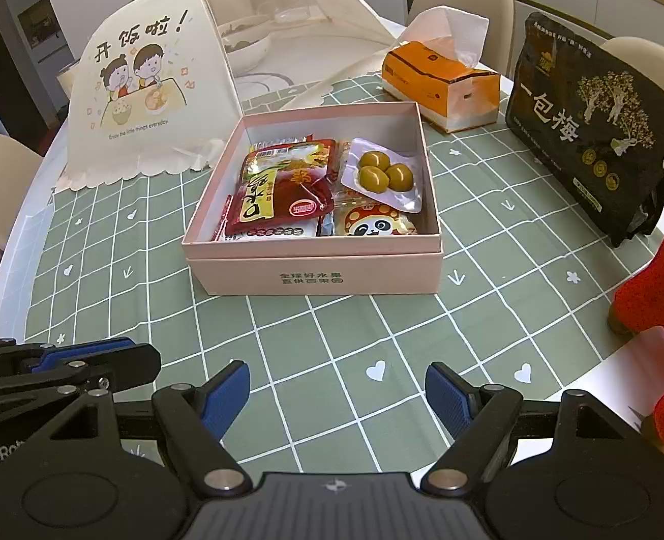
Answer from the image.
The orange tissue box at pixel <439, 79> closer than the black snack package at pixel <591, 133>?
Nope

How far does the camera sit from the red snack bag at pixel <281, 191>?
31.9 centimetres

The spot at pixel <555, 41> is it farther from camera than the spot at pixel <502, 93>?
Nope

